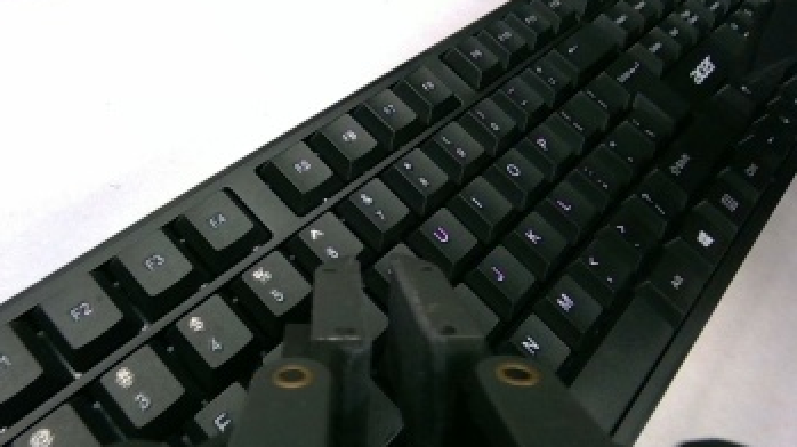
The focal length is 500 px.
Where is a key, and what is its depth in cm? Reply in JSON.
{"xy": [220, 233], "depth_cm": 12.4}
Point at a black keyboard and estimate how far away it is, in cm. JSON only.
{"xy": [556, 158], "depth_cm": 16.2}
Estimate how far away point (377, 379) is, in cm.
10.1
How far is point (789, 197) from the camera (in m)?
0.213
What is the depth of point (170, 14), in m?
0.187
